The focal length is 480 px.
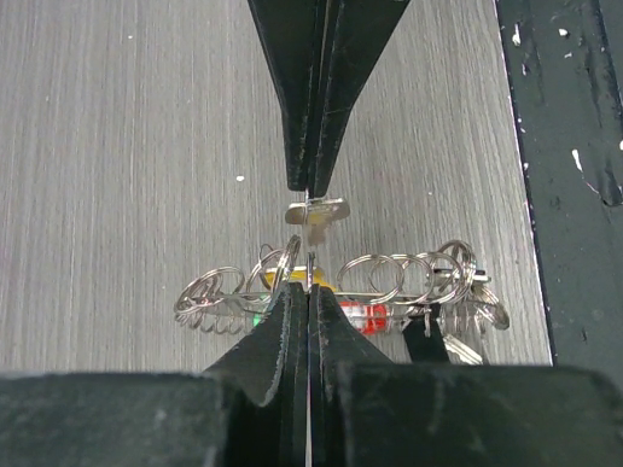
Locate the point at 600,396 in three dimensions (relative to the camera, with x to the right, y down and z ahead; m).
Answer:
(0.021, 0.012, 0.033)

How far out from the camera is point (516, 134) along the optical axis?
0.301 metres

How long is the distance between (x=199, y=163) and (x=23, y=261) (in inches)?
6.57

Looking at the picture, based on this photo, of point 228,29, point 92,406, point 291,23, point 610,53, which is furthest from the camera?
point 228,29

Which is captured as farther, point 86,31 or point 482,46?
point 86,31

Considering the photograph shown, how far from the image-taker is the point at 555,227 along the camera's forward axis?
281 millimetres

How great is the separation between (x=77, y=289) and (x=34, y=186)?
0.338 ft

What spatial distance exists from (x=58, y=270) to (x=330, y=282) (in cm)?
21.7

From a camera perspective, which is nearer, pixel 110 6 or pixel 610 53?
pixel 610 53

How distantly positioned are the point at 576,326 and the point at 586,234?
0.054 meters

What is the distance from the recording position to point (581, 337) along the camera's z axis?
263 mm

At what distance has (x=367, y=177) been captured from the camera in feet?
1.047

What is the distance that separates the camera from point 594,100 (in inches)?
11.47

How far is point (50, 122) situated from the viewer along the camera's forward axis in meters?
0.405

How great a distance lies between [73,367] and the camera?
34.5 centimetres

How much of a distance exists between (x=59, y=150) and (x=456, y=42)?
324mm

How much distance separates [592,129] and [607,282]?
95 millimetres

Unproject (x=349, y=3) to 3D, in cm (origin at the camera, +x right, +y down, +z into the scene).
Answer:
(0.9, -5.3, 10.8)

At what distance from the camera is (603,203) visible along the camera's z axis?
0.277 m

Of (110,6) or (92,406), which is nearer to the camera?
(92,406)

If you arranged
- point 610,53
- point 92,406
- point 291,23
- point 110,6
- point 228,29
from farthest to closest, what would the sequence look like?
point 110,6
point 228,29
point 610,53
point 291,23
point 92,406

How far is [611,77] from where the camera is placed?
0.292 meters

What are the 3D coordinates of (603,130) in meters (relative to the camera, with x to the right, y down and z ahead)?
(0.179, -0.063, 0.286)
